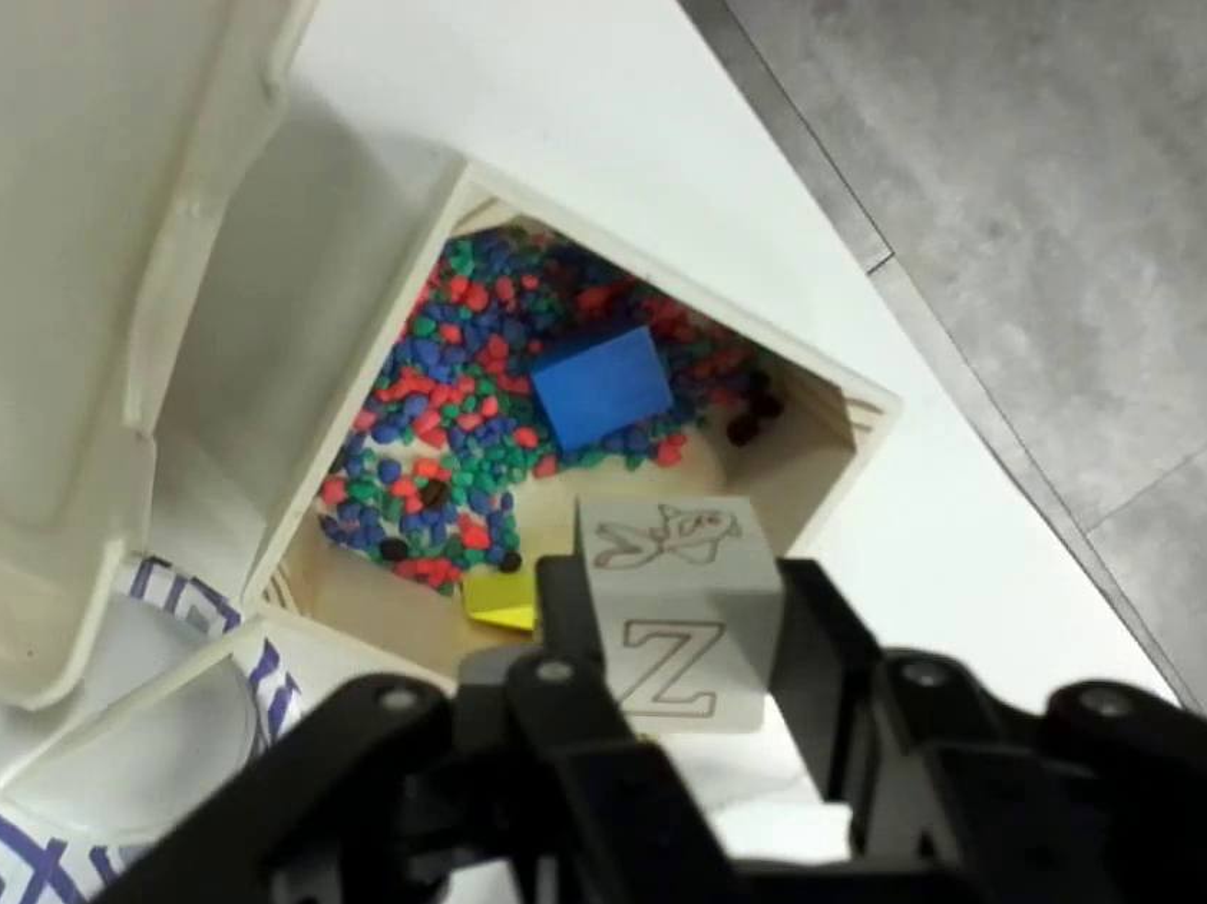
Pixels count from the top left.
Query: the blue block located at (598,377) how wide
Result: 3.7 cm
Query: How far is the Z-lettered block located at (675,553) from where the picture was taken?
Result: 16.7 cm
Query: Can you tell how far the blue block located at (598,377) is from the camera?
Result: 30.5 cm
Query: Need depth of the yellow block located at (496,592) from the camera.
Result: 33.7 cm
